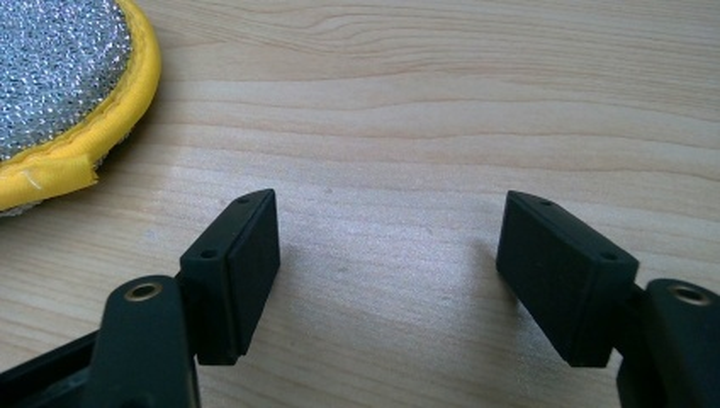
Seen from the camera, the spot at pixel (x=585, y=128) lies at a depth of 13.2 centimetres.
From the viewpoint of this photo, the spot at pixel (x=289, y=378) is 9.3 centimetres away.
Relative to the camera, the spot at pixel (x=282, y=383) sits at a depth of 9.3 centimetres.
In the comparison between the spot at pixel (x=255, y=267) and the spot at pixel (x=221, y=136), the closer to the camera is the spot at pixel (x=255, y=267).
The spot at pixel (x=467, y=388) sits 9.3 centimetres from the camera.
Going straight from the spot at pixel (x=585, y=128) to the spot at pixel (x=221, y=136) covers 12.9 centimetres.
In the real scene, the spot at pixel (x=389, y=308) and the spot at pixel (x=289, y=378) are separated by 3.1 centimetres, point to point.
